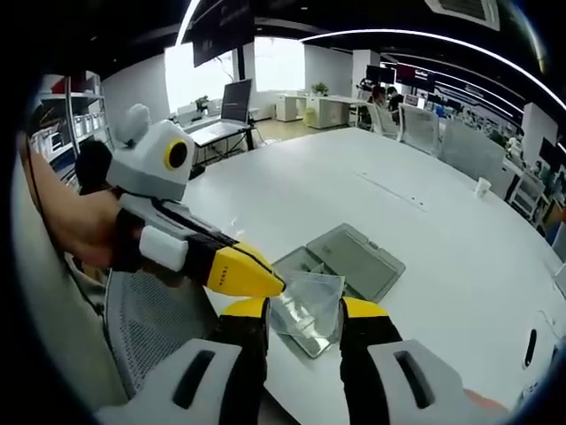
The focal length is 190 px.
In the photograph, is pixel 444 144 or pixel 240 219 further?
pixel 444 144

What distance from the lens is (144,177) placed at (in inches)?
3.82

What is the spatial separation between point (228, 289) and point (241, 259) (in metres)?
0.021

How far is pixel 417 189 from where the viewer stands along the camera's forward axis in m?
0.553

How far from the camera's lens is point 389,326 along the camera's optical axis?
0.215 ft

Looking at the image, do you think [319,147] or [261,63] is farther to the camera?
[261,63]

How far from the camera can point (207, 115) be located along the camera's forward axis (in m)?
2.278

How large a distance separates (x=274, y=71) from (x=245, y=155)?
4.448 m

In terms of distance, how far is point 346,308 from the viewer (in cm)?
9.1

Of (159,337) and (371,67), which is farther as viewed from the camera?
(371,67)

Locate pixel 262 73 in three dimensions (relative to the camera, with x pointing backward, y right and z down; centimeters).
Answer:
(-359.3, -85.3, -353.0)

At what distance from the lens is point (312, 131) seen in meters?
3.677

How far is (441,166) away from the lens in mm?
737

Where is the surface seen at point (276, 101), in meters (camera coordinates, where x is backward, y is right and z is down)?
(-4.301, -0.538, -3.036)

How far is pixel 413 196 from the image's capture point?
526 mm

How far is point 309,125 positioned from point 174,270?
4461 mm

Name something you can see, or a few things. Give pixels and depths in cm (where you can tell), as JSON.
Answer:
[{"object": "white table", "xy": [416, 177], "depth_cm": 62.6}, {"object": "clear plastic divider", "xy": [311, 297]}, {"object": "grey clear fixture", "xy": [350, 257]}, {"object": "paper cup", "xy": [482, 188]}]

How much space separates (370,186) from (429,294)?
386mm
